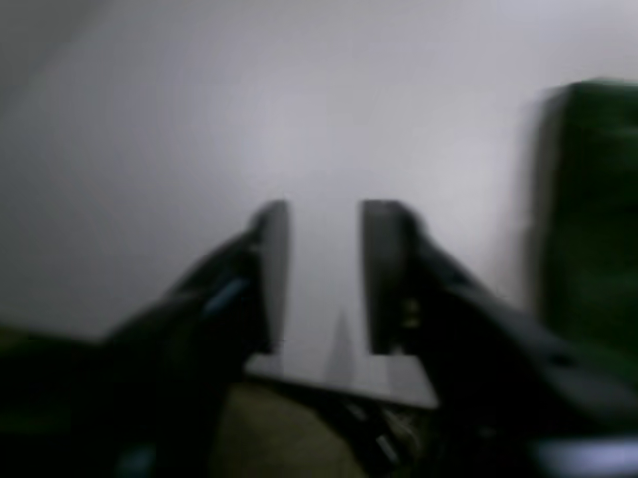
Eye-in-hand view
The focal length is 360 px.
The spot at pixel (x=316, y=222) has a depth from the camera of 22.6cm.
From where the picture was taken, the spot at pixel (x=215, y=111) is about 23.2cm away.
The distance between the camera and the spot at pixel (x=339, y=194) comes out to 22.6cm.
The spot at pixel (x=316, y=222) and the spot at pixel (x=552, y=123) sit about 16.1cm from each other.
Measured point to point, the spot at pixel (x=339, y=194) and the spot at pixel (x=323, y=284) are 5.7cm apart.
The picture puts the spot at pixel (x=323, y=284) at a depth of 22.3cm.
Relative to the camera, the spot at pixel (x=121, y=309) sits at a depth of 22.2cm.
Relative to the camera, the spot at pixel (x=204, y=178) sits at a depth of 22.9cm.
